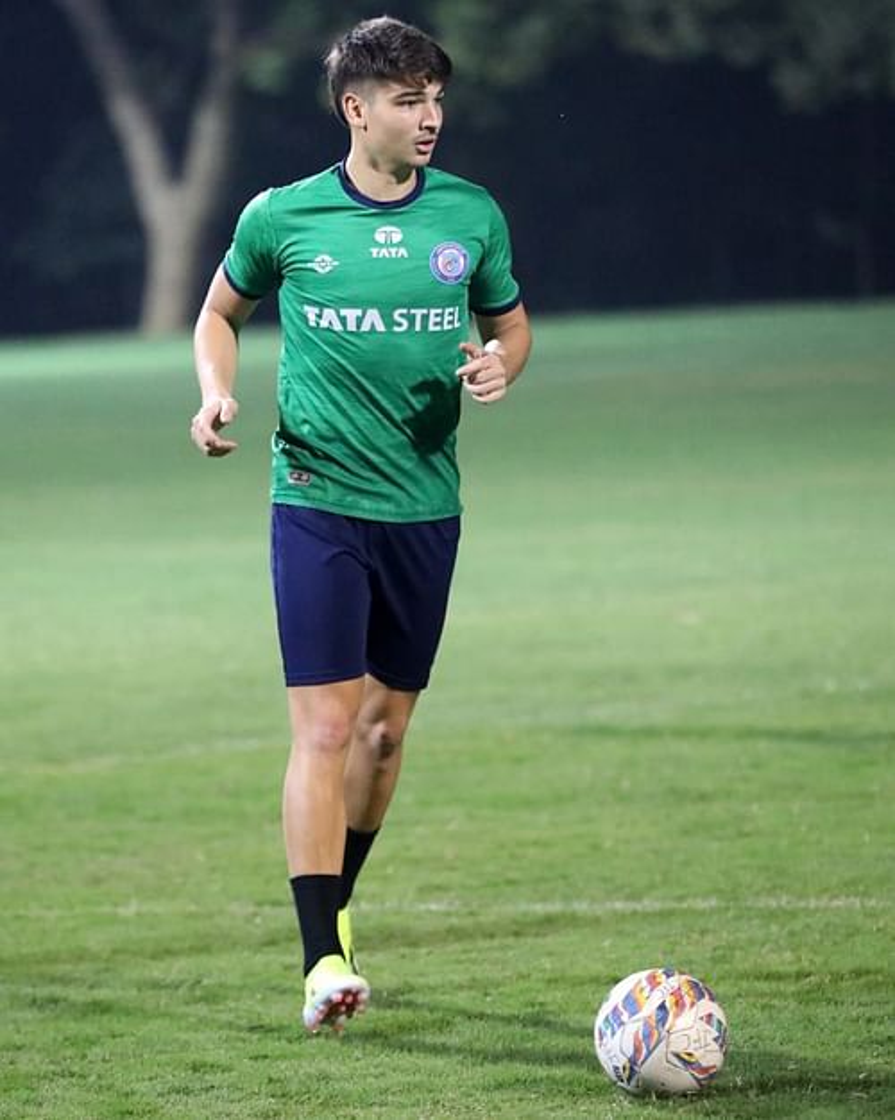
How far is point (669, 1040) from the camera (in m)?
11.781
